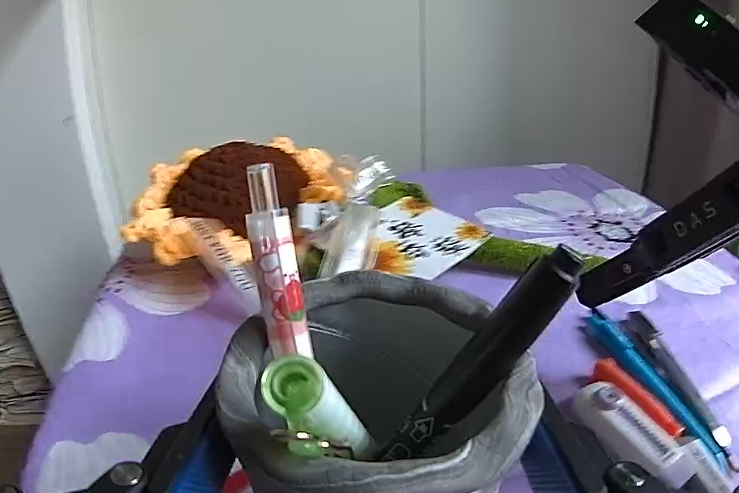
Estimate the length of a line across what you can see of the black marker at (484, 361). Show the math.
Physical span ≈ 1.1 cm
Endpoints: (464, 345), (504, 378)
Apparent span = sqrt((504 - 464)^2 + (378 - 345)^2) = 52 px
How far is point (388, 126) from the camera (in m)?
0.73
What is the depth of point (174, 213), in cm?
35.0
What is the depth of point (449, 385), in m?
0.10
